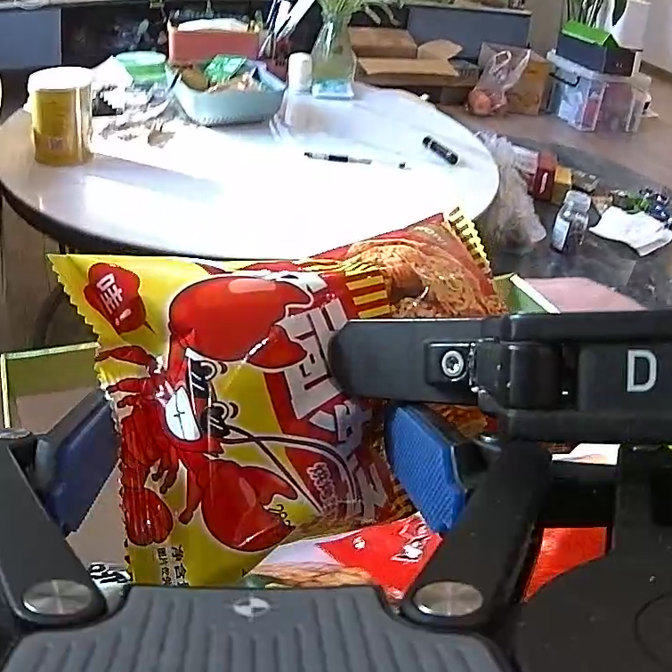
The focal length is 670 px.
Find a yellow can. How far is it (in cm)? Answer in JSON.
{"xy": [60, 95], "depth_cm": 82.0}
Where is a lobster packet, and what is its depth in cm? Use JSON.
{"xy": [243, 453], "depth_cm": 13.6}
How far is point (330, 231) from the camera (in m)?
0.74
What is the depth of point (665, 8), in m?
3.46
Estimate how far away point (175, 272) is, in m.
0.15
